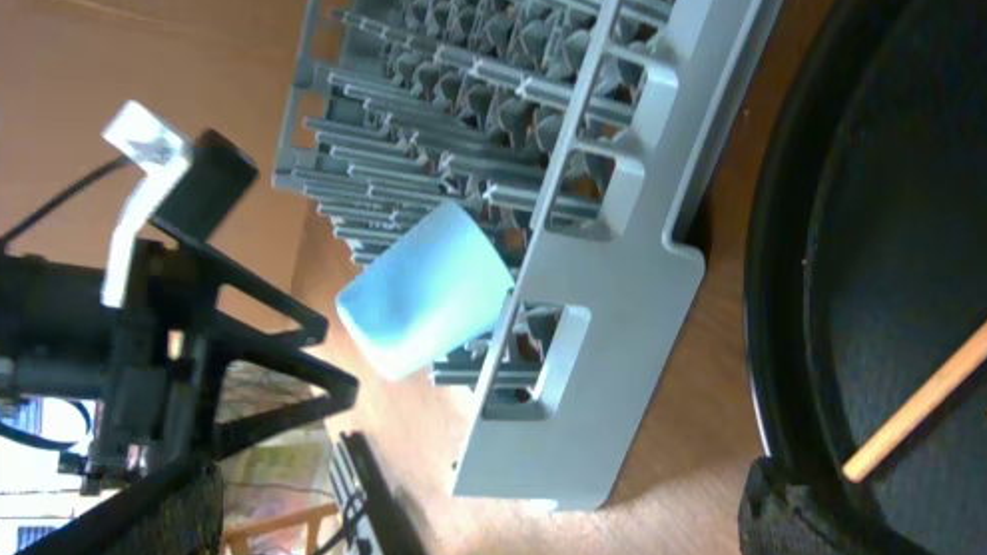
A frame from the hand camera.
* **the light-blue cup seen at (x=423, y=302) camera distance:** 33.8 cm
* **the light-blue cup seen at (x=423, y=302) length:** 9.3 cm
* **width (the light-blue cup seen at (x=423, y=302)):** 6.5 cm
